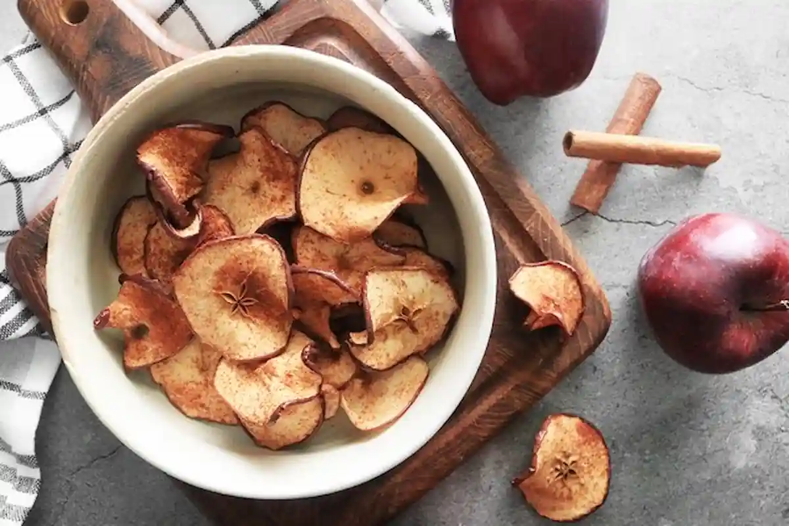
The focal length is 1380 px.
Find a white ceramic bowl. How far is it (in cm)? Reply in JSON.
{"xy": [100, 272], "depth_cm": 67.7}
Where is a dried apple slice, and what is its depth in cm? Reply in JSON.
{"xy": [237, 295], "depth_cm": 65.7}
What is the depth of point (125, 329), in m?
0.665
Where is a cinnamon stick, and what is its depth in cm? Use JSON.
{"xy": [638, 150], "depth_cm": 74.7}
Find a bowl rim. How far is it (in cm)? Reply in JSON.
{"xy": [478, 322], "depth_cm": 64.1}
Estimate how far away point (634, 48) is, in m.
0.783
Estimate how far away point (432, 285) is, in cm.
66.9
